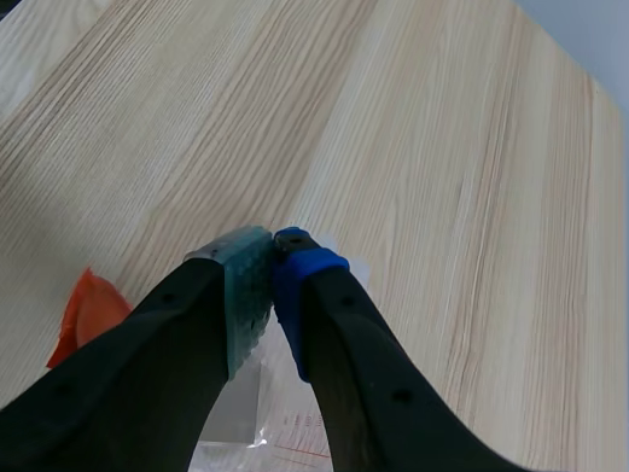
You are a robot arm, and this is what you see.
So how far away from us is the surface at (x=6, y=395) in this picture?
21.7 cm
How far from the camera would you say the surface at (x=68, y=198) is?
25.5 cm
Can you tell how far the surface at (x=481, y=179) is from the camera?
44.0 cm
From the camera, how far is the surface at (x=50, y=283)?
23.9 cm
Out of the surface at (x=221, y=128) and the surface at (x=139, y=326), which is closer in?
the surface at (x=139, y=326)
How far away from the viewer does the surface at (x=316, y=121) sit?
36.0 cm
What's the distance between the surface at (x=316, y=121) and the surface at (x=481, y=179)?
17.6 cm
